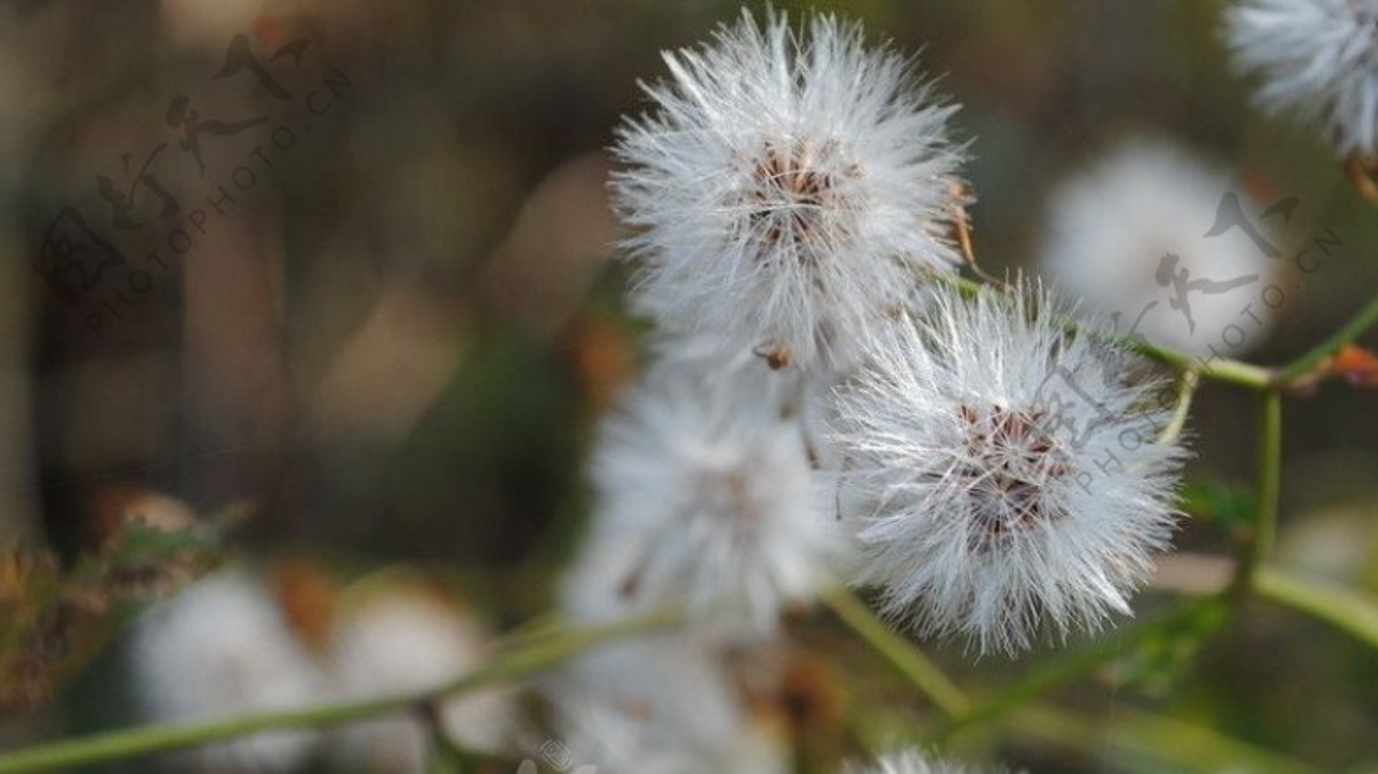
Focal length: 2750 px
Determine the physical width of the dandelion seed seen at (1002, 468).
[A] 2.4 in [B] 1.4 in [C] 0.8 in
C
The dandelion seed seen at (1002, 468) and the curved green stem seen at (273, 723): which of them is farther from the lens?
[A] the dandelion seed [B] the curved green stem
B
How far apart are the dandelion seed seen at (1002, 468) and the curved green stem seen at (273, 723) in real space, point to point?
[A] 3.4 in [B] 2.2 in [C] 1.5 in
B
